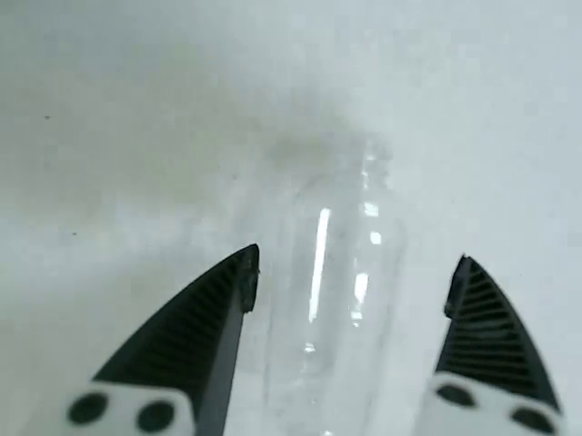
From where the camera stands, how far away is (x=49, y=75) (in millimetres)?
123

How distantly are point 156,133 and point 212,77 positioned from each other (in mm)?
26

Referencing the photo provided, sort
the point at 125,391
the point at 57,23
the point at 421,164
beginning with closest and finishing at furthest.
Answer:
1. the point at 125,391
2. the point at 57,23
3. the point at 421,164

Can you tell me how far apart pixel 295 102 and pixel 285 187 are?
0.100 feet

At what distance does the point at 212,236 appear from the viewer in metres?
0.151

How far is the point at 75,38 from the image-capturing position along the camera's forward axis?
4.78 inches

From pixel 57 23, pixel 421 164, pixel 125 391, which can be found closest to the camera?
pixel 125 391

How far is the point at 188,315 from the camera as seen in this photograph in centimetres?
10.4

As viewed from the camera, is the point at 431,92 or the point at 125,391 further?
the point at 431,92

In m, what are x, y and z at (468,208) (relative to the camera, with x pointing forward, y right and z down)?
(0.175, 0.077, -0.003)

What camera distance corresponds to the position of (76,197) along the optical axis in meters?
0.135

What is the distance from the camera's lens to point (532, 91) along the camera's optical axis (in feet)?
0.530

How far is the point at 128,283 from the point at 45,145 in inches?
2.11

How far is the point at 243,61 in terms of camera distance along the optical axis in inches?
5.32

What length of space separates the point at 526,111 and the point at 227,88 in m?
0.118

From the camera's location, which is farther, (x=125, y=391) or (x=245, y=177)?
(x=245, y=177)

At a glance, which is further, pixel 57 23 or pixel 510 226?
pixel 510 226

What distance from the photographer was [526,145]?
170 mm

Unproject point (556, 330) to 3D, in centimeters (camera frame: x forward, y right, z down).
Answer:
(21.4, 14.0, 6.0)

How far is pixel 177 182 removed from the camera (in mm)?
141

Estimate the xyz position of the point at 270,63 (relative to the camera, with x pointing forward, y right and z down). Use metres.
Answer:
(0.137, -0.005, -0.050)

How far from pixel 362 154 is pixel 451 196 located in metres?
0.045

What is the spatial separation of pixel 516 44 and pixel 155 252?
0.502 ft
